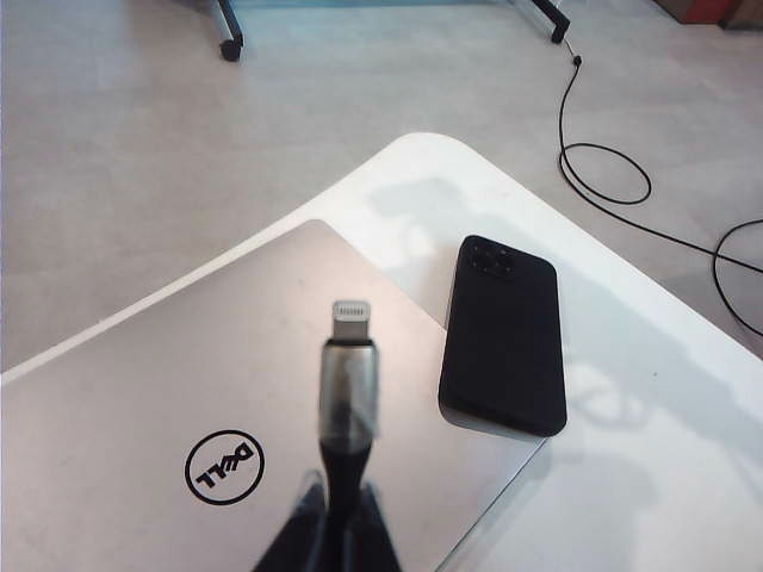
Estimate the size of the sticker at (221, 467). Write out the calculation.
Actual size ~ 4.0 cm
Endpoints: (185, 467), (264, 467)
Size in pixels = 264 - 185 = 79 px
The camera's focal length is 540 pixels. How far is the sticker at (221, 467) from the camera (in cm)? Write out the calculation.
Distance from the camera = focal length * actual size / size in pixels = 540 * 4.0 / 79 = 27.3 cm
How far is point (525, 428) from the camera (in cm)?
33.0
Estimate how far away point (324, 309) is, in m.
0.361
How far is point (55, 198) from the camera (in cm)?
125.7
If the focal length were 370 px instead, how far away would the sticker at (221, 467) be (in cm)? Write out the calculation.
Distance from the camera = focal length * actual size / size in pixels = 370 * 4.0 / 79 = 18.7 cm
